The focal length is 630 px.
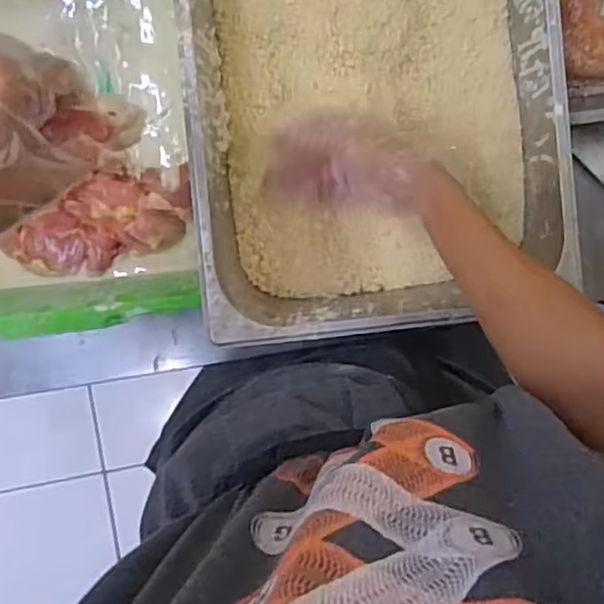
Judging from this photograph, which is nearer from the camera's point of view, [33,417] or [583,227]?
[583,227]

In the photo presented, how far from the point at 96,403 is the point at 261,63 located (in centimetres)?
132.3

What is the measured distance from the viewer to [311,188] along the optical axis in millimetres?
615

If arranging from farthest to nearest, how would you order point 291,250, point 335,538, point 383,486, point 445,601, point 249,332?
point 291,250
point 249,332
point 383,486
point 335,538
point 445,601

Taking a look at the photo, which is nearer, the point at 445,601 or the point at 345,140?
the point at 445,601

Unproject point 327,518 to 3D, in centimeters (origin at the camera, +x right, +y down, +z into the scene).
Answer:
(1.5, 9.6, 31.6)

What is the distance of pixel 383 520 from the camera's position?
320 mm

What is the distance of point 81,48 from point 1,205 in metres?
0.412

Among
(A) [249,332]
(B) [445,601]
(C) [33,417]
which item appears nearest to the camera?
(B) [445,601]

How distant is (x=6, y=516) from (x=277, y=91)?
1626 millimetres

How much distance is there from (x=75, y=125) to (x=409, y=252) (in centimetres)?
35.8

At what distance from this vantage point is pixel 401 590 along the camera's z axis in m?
0.281

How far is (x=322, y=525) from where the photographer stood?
0.314 metres

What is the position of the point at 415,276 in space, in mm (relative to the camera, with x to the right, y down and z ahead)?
(118, -29, 642)

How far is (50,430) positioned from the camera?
189.0 centimetres

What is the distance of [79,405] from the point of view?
1900 millimetres

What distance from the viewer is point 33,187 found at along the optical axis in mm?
334

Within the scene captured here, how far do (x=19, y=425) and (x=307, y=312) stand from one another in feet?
4.876

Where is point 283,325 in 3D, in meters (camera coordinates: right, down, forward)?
(-0.012, 0.015, 0.564)

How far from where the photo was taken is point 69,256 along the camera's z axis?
0.672m

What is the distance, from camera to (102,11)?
0.636m

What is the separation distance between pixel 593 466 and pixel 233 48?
478 millimetres
